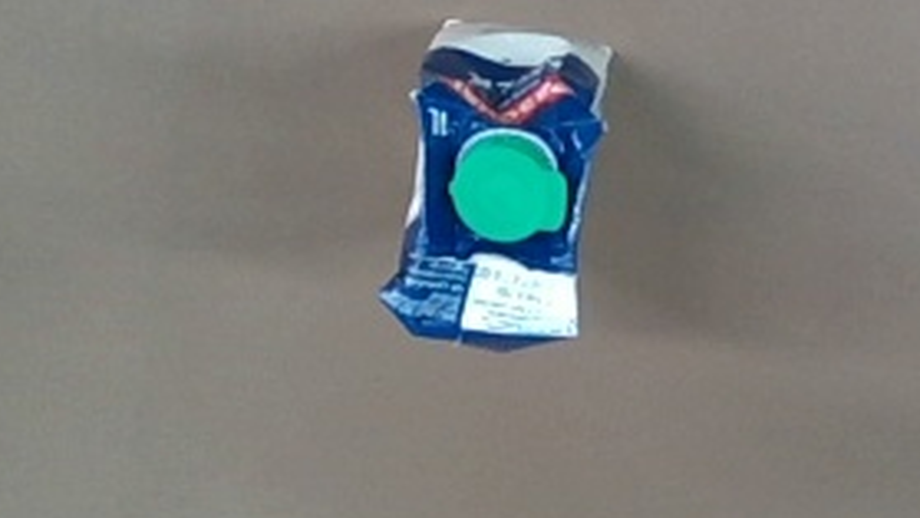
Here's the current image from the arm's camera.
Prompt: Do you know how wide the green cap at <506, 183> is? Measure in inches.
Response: About 1.3 inches

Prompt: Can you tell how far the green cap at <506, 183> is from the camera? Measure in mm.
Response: About 384 millimetres

